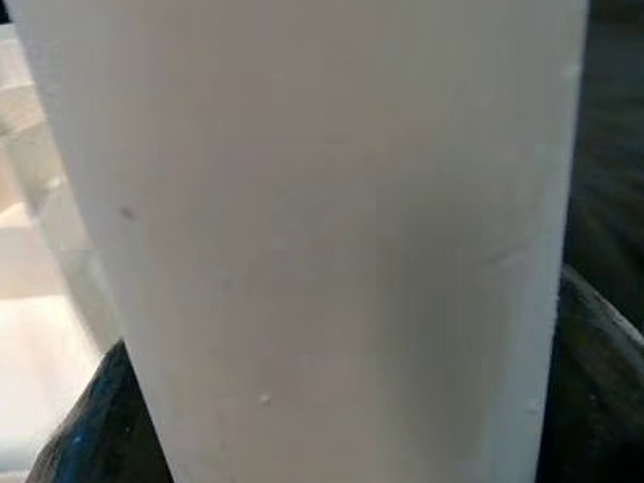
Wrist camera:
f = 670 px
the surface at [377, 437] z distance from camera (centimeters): 5.5
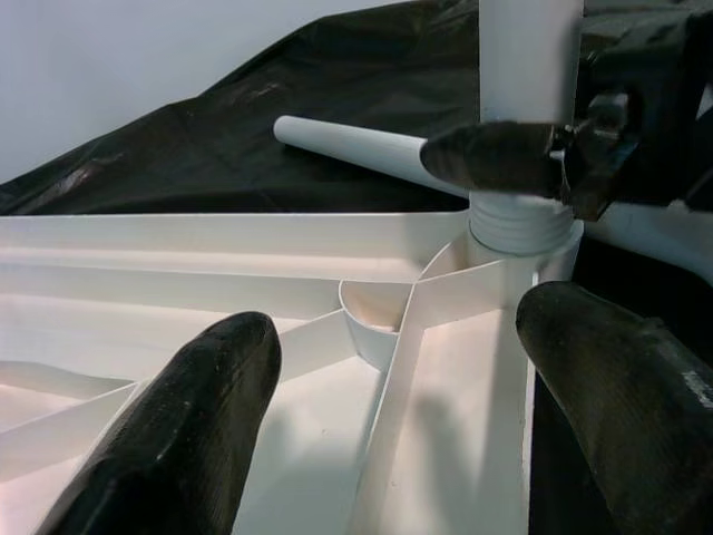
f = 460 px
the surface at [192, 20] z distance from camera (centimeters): 50.5
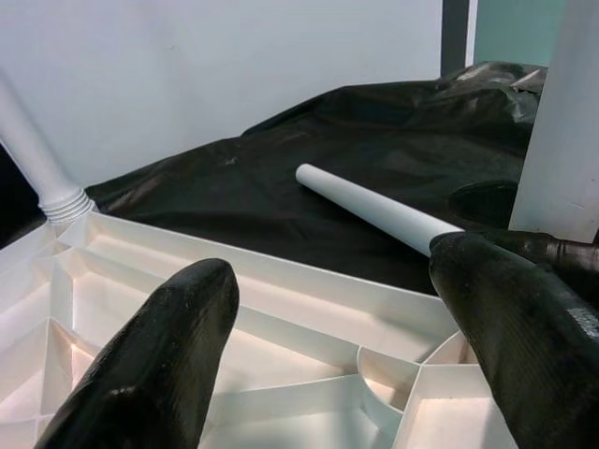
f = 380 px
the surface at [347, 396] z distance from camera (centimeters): 19.8
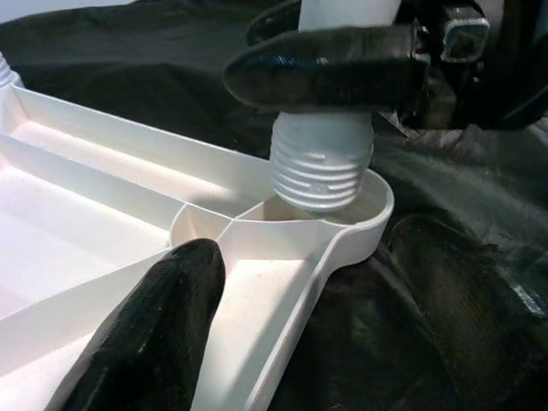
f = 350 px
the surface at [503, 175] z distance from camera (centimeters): 27.3
